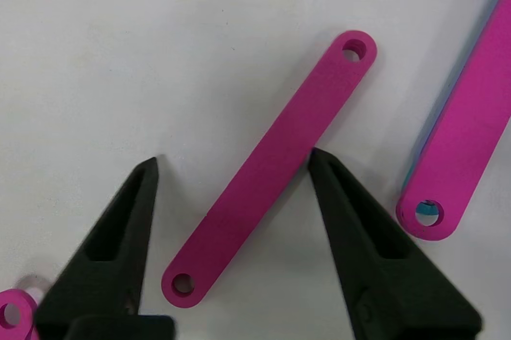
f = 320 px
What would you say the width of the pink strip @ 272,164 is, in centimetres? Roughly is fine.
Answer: Somewhere near 2 centimetres.
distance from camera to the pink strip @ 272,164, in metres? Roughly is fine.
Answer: About 0.12 metres from the camera.
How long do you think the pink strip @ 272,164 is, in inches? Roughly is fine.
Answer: It's about 5 inches long.
